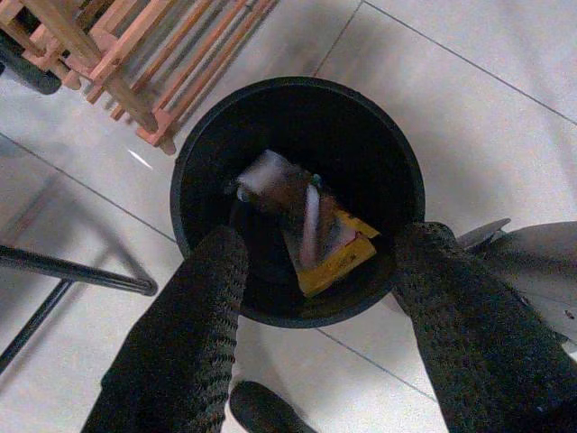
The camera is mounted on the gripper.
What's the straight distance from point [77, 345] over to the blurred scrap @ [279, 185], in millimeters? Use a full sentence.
Point [77, 345] and the blurred scrap @ [279, 185] sit about 411 mm from each other.
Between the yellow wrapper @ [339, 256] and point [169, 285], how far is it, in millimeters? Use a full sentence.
The segment joining point [169, 285] and the yellow wrapper @ [339, 256] has a length of 421 mm.
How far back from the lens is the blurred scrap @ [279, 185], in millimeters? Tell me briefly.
The blurred scrap @ [279, 185] is at a depth of 554 mm.
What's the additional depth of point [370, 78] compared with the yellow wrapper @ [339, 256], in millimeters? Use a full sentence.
The distance from the camera to point [370, 78] exceeds that to the yellow wrapper @ [339, 256] by 179 mm.
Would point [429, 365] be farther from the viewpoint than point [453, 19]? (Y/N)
N
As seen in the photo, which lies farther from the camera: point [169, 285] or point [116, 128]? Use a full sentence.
Out of point [169, 285] and point [116, 128], the one further from the camera is point [116, 128].
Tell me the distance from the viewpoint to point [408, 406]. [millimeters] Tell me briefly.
Point [408, 406] has a depth from the camera of 593 mm.
